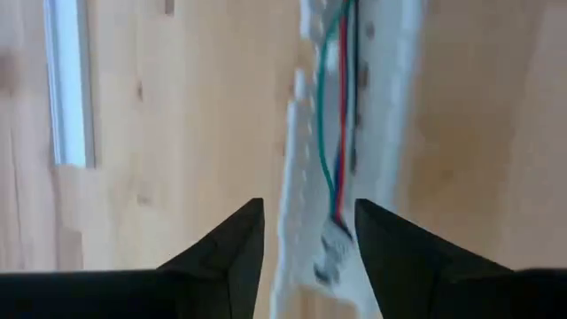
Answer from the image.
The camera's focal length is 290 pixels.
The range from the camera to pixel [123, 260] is 0.276 meters.
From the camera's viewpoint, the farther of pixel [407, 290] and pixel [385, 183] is pixel [385, 183].
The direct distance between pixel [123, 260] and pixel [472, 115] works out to 0.309 meters.
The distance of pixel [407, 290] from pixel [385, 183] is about 0.107 meters.
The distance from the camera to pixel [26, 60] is 0.309 meters.
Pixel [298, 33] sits 0.183 meters from the camera.
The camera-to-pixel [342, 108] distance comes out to 0.176 meters.
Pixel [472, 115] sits 0.149 meters from the camera.
